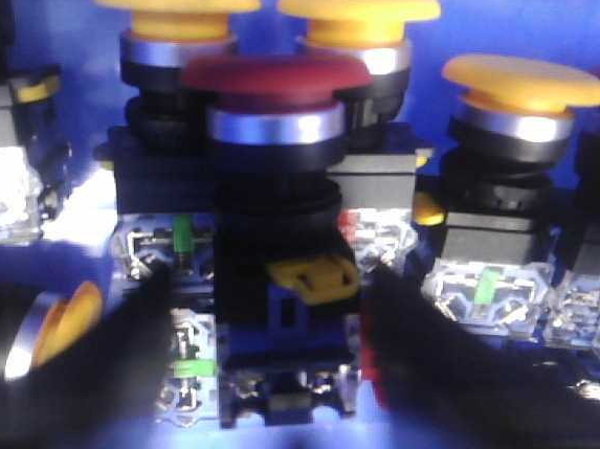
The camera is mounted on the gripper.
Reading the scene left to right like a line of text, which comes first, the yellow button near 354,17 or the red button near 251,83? The red button
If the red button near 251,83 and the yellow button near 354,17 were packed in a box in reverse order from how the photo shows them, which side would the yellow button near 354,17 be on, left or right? Left
